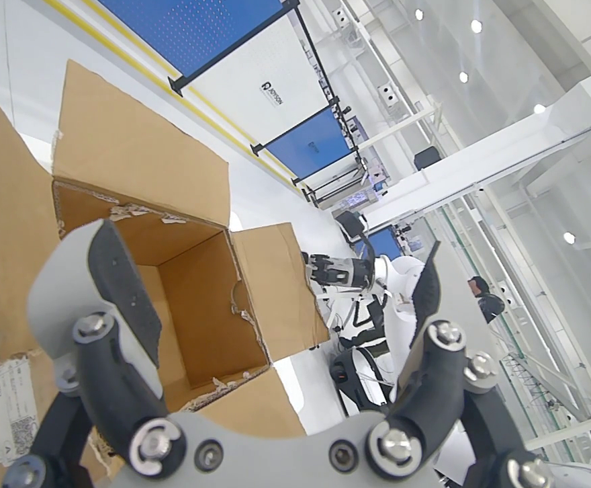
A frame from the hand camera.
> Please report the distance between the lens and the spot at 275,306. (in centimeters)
Roughly 57.2 cm from the viewpoint.
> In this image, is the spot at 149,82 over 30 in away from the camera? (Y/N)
Y
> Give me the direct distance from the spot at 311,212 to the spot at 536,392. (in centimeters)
That's roughly 654.8 cm.
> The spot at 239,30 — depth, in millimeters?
2195 mm from the camera.
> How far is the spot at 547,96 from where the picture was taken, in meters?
The camera is 5.628 m from the spot at 547,96.
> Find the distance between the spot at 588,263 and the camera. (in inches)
I'd estimate 253.2 in.
